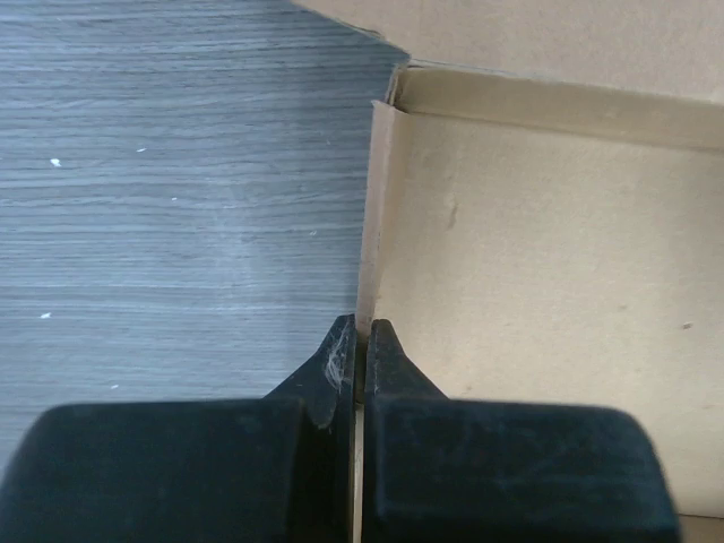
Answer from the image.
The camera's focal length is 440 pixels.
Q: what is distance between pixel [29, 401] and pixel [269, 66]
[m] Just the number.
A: 0.20
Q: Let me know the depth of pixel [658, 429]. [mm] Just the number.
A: 211
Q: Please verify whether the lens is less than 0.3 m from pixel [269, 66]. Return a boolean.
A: True
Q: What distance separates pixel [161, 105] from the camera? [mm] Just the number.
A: 167
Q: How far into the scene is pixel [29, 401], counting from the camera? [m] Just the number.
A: 0.22
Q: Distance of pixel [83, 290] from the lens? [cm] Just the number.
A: 20
